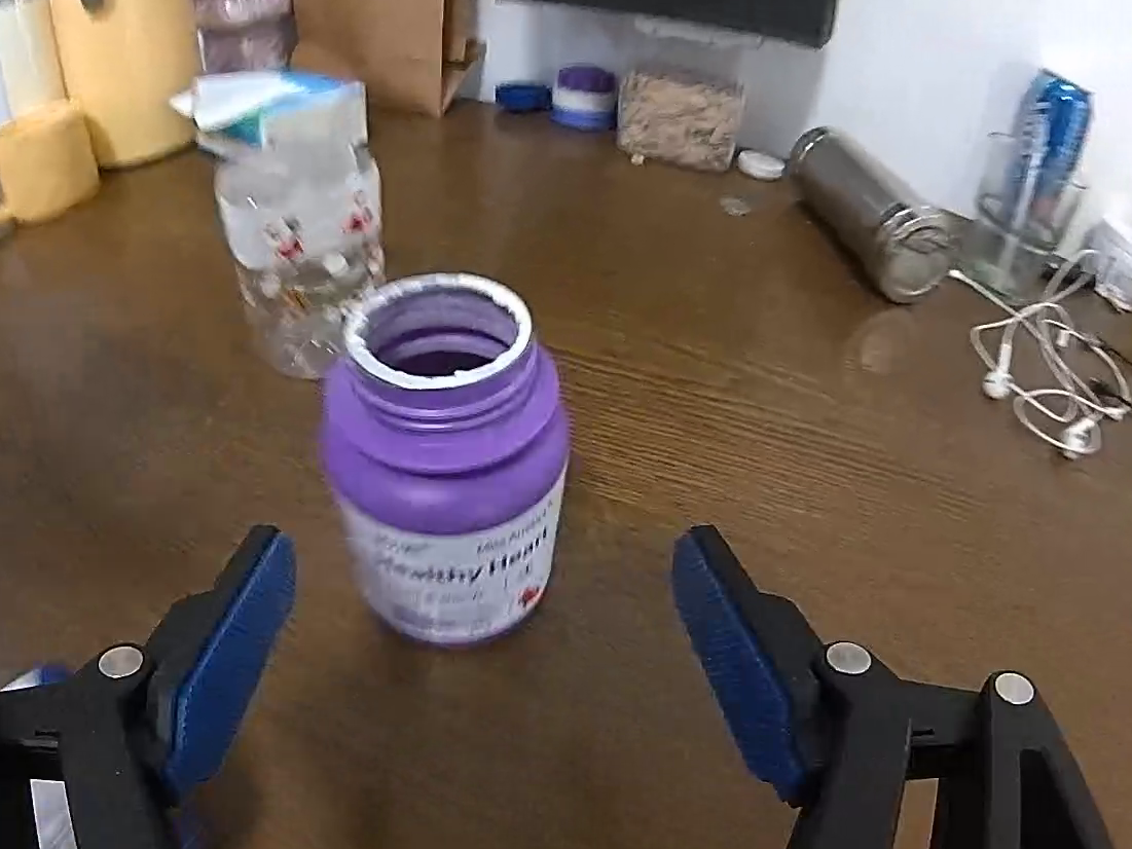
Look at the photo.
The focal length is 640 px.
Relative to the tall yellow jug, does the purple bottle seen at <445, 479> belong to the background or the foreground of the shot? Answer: the foreground
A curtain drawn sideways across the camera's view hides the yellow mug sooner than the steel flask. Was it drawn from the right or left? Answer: left
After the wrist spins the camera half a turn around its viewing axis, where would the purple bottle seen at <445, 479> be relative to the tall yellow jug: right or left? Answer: left
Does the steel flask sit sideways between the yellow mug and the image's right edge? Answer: yes
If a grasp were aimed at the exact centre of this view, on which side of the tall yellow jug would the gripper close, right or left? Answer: right
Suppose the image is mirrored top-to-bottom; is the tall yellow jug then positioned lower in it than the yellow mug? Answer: yes
